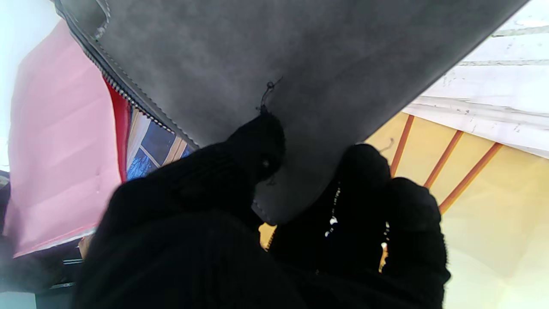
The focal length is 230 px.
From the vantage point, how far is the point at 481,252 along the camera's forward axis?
1.230 feet

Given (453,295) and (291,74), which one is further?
(453,295)

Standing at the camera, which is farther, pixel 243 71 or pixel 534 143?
pixel 534 143

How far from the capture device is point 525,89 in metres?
0.259

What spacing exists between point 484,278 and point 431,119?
11.56 inches

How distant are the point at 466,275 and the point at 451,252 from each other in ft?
0.120

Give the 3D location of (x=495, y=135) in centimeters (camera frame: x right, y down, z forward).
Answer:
(39.0, -3.8, 40.6)

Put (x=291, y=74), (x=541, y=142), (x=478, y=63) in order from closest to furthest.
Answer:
(x=291, y=74), (x=478, y=63), (x=541, y=142)

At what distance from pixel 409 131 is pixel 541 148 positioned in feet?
0.645

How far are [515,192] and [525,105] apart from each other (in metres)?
0.189

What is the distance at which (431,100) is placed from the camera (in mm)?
400

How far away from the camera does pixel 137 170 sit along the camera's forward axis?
3.119 ft

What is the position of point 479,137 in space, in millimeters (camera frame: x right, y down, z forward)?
(397, -36, 446)

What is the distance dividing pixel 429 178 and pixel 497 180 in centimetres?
10.4

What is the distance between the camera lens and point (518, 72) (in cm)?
24.2

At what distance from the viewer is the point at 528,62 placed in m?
0.223

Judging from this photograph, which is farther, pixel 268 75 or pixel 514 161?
pixel 514 161

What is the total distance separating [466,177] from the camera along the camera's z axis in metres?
0.427

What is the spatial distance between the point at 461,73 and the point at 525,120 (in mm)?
128

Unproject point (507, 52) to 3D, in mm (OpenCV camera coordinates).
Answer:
(230, -102, 225)

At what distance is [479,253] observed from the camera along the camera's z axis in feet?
1.232

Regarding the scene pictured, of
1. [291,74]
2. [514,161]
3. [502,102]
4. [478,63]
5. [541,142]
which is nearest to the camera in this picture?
[291,74]

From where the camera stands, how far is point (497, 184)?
0.405 metres
